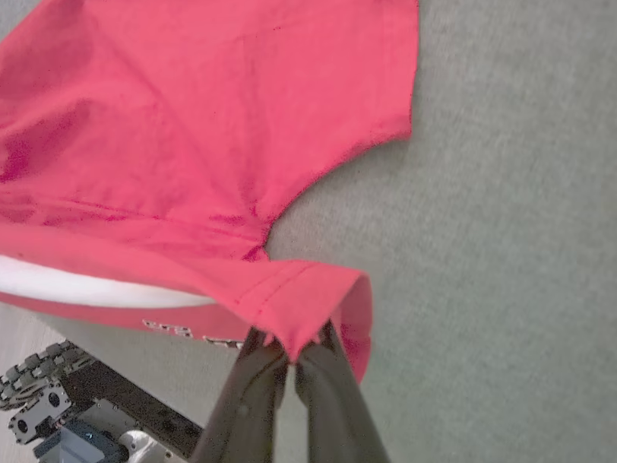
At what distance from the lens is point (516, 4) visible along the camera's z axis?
0.211 metres

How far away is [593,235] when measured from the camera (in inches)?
7.52

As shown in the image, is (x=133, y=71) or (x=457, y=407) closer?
(x=457, y=407)

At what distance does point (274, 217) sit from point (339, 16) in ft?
0.401

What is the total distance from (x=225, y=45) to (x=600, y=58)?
0.201 m

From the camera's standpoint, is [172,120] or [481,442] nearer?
[481,442]

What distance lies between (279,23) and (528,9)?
13.5cm

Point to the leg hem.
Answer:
(322, 300)

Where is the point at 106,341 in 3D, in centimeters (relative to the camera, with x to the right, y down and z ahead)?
(-18.5, 10.1, 32.7)

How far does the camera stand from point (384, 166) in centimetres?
22.6

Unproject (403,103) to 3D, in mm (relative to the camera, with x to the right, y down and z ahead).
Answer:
(52, -70, 216)

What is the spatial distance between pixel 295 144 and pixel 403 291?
0.107m

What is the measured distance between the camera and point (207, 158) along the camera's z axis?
0.235m

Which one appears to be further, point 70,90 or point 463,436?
point 70,90

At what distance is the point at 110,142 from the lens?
25.7 cm

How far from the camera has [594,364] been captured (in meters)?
0.188

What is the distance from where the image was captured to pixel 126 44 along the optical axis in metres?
0.252

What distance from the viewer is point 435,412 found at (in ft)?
0.701
